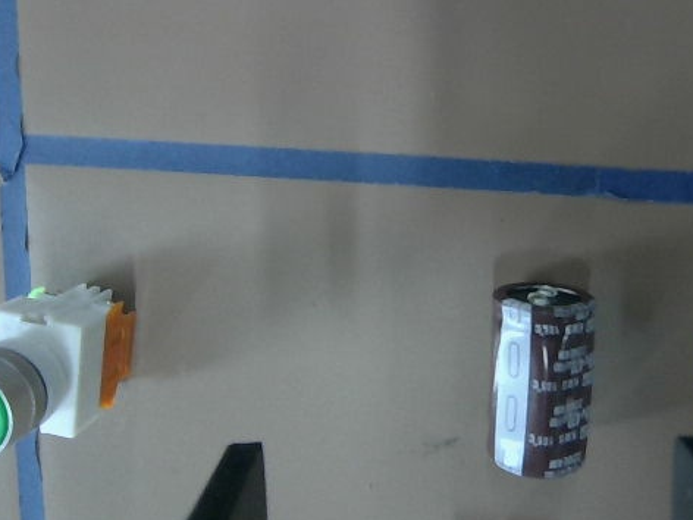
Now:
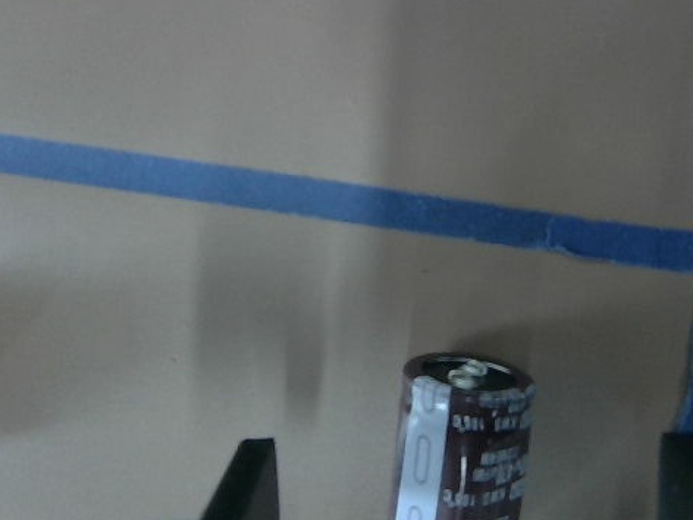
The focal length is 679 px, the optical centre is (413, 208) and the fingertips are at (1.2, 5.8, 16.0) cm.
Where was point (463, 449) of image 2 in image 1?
[544, 349]
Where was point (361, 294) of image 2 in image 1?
[454, 242]
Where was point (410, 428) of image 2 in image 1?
[502, 337]
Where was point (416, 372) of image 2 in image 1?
[502, 296]
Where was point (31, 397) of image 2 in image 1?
[207, 340]
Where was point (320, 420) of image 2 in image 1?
[430, 341]
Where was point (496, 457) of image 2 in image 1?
[570, 354]
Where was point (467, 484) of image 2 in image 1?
[549, 374]
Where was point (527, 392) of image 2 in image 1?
[590, 305]
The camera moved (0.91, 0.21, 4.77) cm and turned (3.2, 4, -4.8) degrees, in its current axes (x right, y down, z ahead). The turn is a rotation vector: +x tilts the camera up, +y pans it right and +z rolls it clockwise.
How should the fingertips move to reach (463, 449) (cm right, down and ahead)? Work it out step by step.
In image 1: (544, 349)
Lens distortion: small
With the camera's turn undone = (544, 349) rotated by (-3.2, -4, 4.8) degrees = (483, 396)
Parallax in y = 396 - 449 = -53 px
Pixels from centre = 396 - 208 = 188 px
Depth = (focal length * move down - pixels from centre * move ahead) / parallax = (679 * 0.21 - 188 * 4.77) / (-53) = (142.59 - 896.76) / (-53) = -754.17 / (-53) = 14.2 cm
Right of the camera = (x - centre x) * depth / focal length = (463 - 413) * 14.2 / 679 = 1.0 cm
Down from the camera = (y - centre y) * depth / focal length = (449 - 208) * 14.2 / 679 = 5.0 cm
From the fingertips = (right, down, depth) - fingertips = (1.0, 5.0, 14.2) - (1.2, 5.8, 16.0) = (-0.2, -0.8, -1.8) cm
If I closed now, would that point be between the fingertips? yes
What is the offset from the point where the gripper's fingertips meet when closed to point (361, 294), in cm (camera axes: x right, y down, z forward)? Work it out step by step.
In image 1: (454, 242)
Lens distortion: small
With the camera's turn undone = (454, 242) rotated by (-3.2, -4, 4.8) degrees = (402, 281)
Parallax in x = 402 - 361 = 41 px
Pixels from centre = 402 - 413 = -11 px
Depth = (focal length * move right - pixels from centre * move ahead) / parallax = (679 * 0.91 - (-11) * 4.77) / 41 = (617.89 - (-52.47)) / 41 = 670.36 / 41 = 16.4 cm
Right of the camera = (x - centre x) * depth / focal length = (361 - 413) * 16.4 / 679 = -1.3 cm
Down from the camera = (y - centre y) * depth / focal length = (294 - 208) * 16.4 / 679 = 2.1 cm
From the fingertips = (right, down, depth) - fingertips = (-1.3, 2.1, 16.4) - (1.2, 5.8, 16.0) = (-2.5, -3.7, 0.4) cm
If I closed now, would that point be between the fingertips? no
